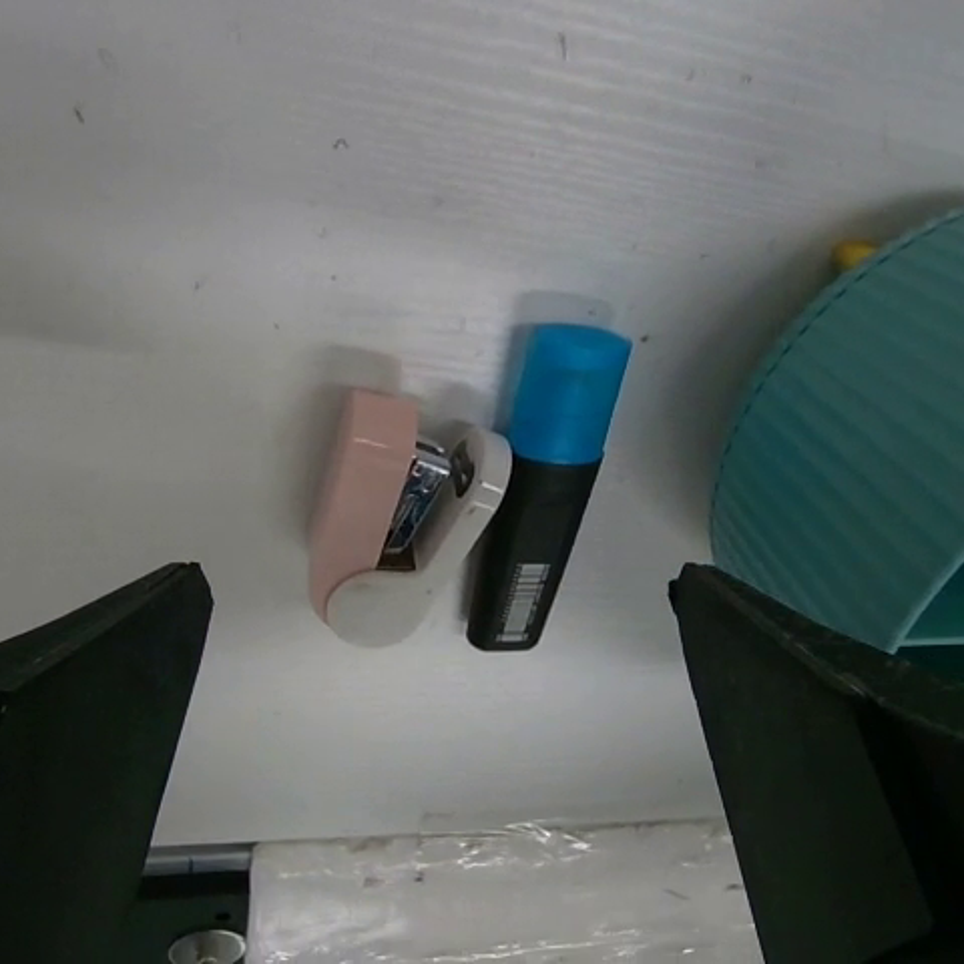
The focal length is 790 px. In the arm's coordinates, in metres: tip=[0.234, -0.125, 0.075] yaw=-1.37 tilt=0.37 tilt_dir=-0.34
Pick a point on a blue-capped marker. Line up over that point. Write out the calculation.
Blue-capped marker: pixel (575, 362)
Going straight down, the gripper lands at: (410, 464)
Gap right in the image ≈ 0.042 m
Gap up in the image ≈ 0.019 m
Image right, in the arm's axes = (cos(yaw), sin(yaw)) = (cos(-1.37), sin(-1.37)) = (0.199, -0.980)
Image up, in the arm's axes = (-sin(yaw), cos(yaw)) = (0.980, 0.199)
Move = gap right · image right + gap up · image up = 0.042 · (0.199, -0.980) + 0.019 · (0.980, 0.199) = (0.027, -0.037) m
Target = tip + move = (0.234, -0.125) + (0.027, -0.037) = (0.261, -0.162) m
Distance to move = √(0.027² + (-0.037)²) = 0.046 m
Lined up before the move (within 0.02 m)? 0.046 ≥ 0.02, so no
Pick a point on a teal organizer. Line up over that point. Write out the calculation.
Teal organizer: pixel (914, 476)
Going straight down, the gripper lands at: (410, 464)
Gap right in the image ≈ 0.086 m
Gap up in the image ≈ 0.019 m
Image right, in the arm's axes = (cos(yaw), sin(yaw)) = (cos(-1.37), sin(-1.37)) = (0.199, -0.980)
Image up, in the arm's axes = (-sin(yaw), cos(yaw)) = (0.980, 0.199)
Move = gap right · image right + gap up · image up = 0.086 · (0.199, -0.980) + 0.019 · (0.980, 0.199) = (0.036, -0.080) m
Target = tip + move = (0.234, -0.125) + (0.036, -0.080) = (0.270, -0.205) m
Distance to move = √(0.036² + (-0.080)²) = 0.088 m
Lined up before the move (within 0.02 m)? 0.088 ≥ 0.02, so no
